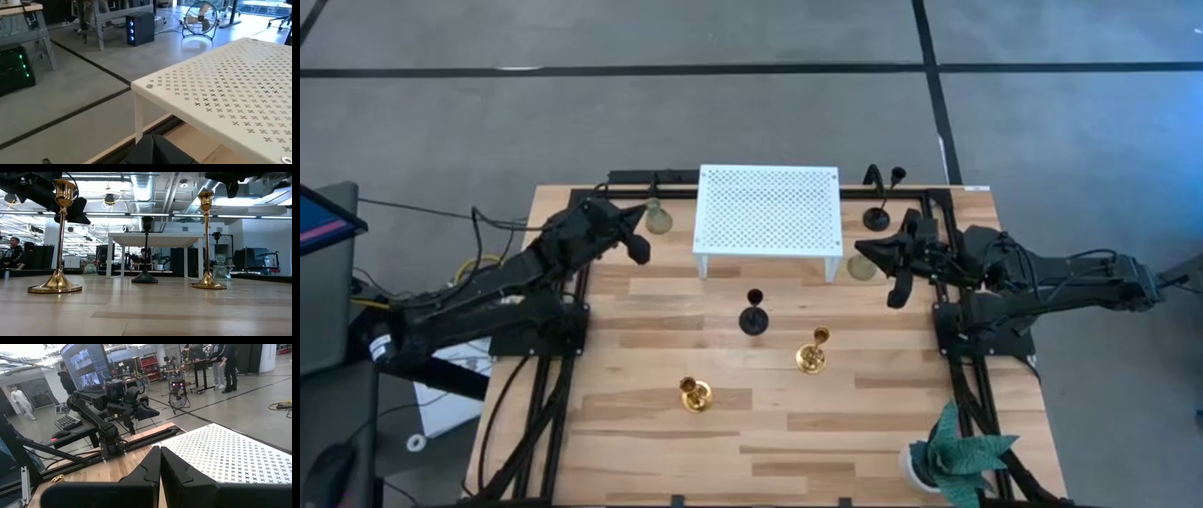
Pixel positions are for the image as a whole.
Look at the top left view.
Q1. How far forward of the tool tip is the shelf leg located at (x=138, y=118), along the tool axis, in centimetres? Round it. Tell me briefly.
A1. The shelf leg located at (x=138, y=118): 22 centimetres.

